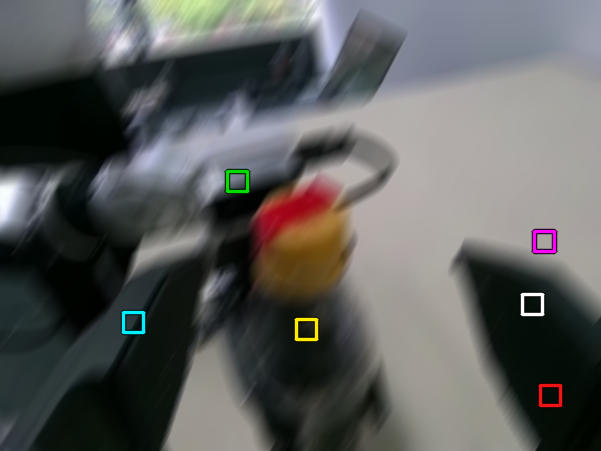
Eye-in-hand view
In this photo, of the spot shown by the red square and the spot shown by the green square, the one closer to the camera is the spot shown by the red square.
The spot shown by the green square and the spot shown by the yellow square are 59 mm apart.
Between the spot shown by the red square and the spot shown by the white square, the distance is 16 mm.
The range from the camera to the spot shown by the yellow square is 119 mm.
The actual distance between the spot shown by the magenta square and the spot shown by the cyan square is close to 415 mm.
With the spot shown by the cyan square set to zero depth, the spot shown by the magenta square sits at 307 mm.
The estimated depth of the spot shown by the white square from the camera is 71 mm.
